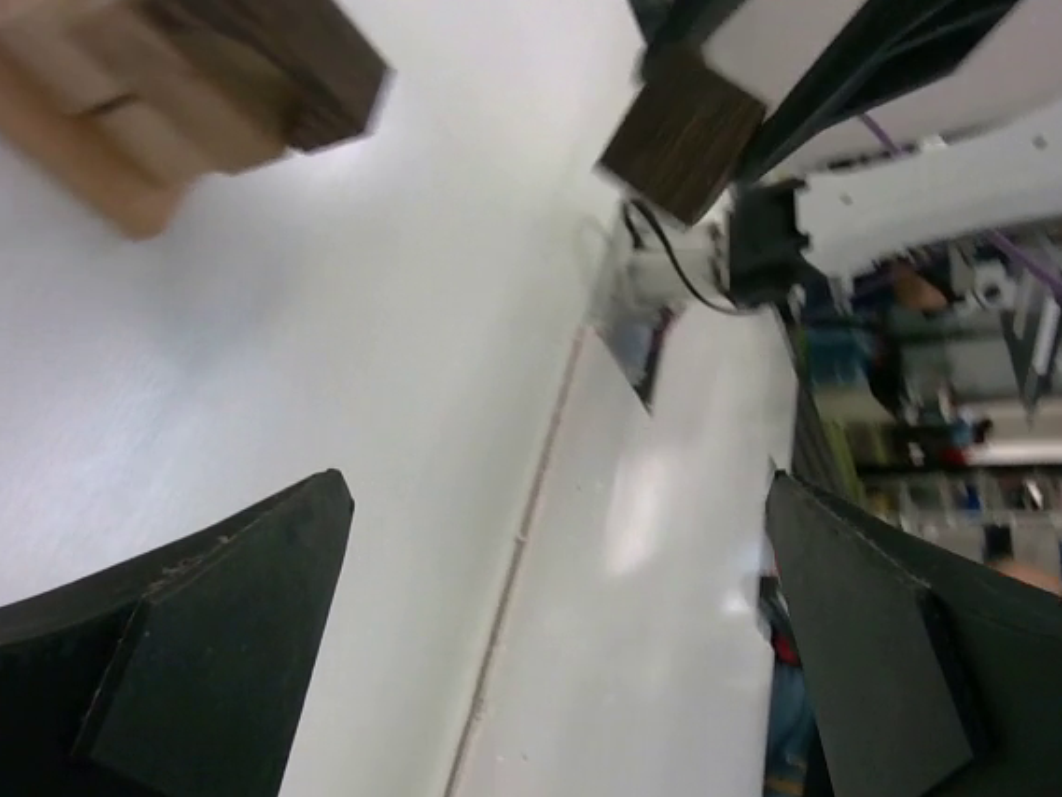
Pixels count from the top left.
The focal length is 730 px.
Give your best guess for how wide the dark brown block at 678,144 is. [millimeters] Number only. 29
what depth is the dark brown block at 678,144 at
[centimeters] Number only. 17.8
